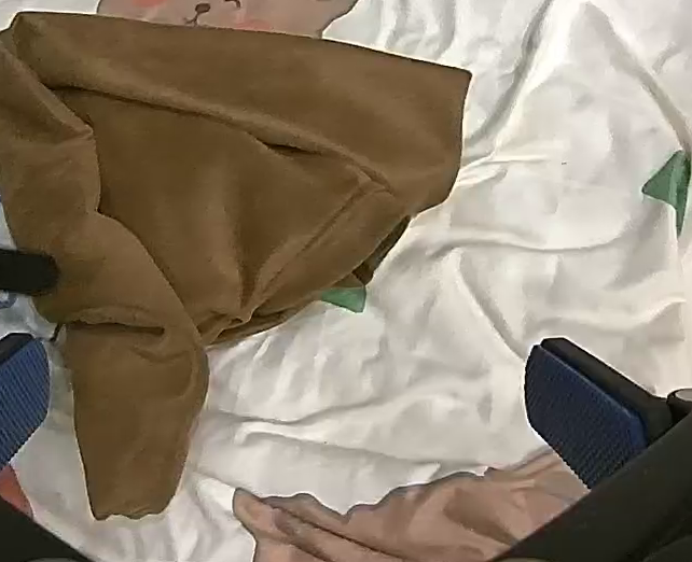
> The brown garment at (216, 162) is how far from the camera? Answer in cm.
41.2
> Estimate how far from the lens the spot at (243, 352) is. Answer in cm.
44.8
> Which would the camera see as farther away: the bear-print sheet at (571, 128) or the spot at (179, 356)?
bear-print sheet at (571, 128)
